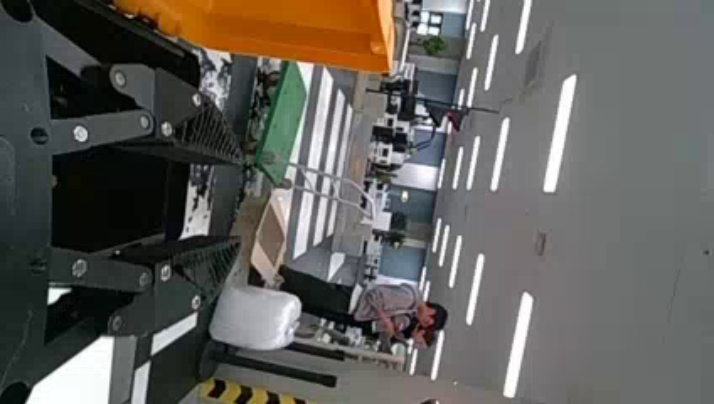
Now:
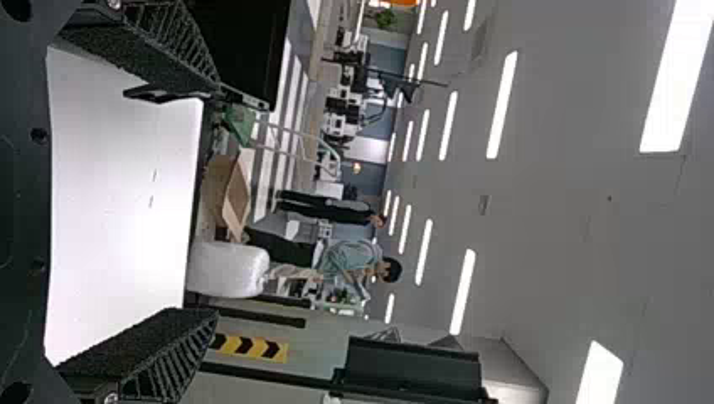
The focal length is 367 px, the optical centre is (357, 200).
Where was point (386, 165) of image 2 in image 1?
[436, 192]
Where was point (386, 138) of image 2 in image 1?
[436, 165]
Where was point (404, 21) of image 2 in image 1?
[454, 46]
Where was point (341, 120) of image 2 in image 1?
[387, 149]
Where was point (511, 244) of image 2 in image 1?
[575, 294]
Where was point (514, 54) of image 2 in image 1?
[573, 78]
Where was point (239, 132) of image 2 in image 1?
[271, 173]
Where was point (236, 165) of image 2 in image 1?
[267, 208]
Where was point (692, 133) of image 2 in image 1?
out of view
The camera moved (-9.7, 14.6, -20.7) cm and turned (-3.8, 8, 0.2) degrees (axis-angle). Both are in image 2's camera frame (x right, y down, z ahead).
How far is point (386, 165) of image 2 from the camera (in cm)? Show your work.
Same point in image 1: (436, 192)
Lens distortion: small
With the camera's turn undone = (436, 192) rotated by (3.8, -8, -0.2) degrees = (384, 168)
Parallax in y = 168 - 165 = 3 px, too small to triangulate
Depth by eye ~ 1169.6 cm
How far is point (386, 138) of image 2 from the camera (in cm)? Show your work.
Same point in image 1: (436, 165)
Lens distortion: small
With the camera's turn undone = (436, 165) rotated by (3.8, -8, -0.2) degrees = (384, 141)
Parallax in y = 141 - 138 = 3 px, too small to triangulate
Depth by eye ~ 1170.6 cm
